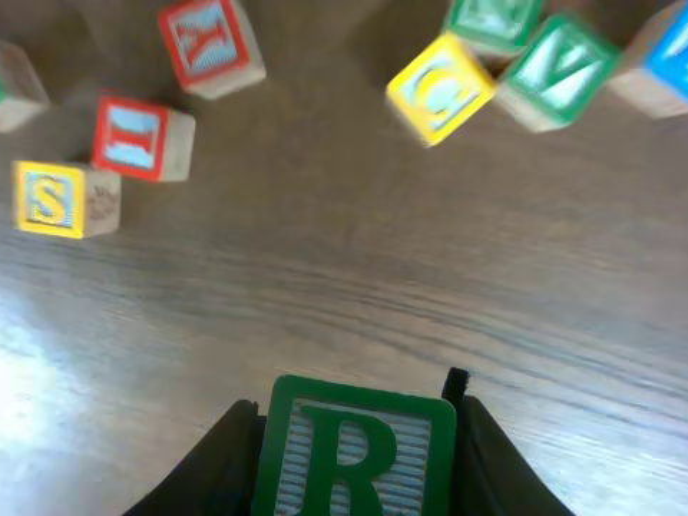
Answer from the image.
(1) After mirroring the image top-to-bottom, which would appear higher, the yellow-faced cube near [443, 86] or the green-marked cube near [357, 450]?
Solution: the green-marked cube
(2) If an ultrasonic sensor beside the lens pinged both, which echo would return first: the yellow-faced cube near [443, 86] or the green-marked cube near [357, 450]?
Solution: the green-marked cube
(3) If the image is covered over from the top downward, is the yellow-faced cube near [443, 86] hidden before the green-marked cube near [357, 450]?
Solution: yes
